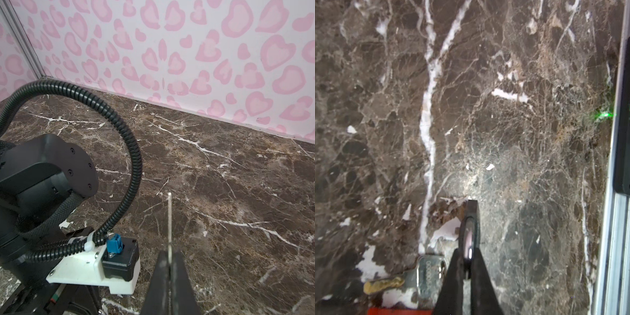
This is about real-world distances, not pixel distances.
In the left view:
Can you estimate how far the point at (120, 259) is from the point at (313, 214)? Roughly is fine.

404 mm

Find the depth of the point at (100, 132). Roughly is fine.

561 mm

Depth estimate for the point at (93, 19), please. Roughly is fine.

580 mm

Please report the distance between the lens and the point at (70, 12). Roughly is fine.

599 mm

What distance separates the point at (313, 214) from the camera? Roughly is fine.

358 mm

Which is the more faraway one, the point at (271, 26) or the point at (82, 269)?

The point at (271, 26)

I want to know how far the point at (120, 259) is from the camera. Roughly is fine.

182 mm

